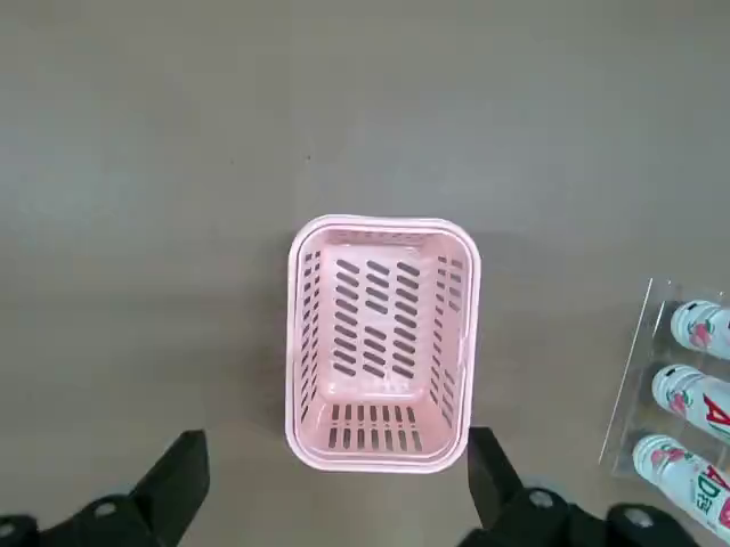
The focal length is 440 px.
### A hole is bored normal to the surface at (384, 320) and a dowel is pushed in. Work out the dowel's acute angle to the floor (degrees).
about 89 degrees

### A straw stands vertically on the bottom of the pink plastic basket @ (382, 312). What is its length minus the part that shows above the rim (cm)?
about 15 cm

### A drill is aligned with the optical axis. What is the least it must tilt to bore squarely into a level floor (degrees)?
about 6 degrees

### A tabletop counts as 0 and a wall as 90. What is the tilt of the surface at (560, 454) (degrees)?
about 0 degrees

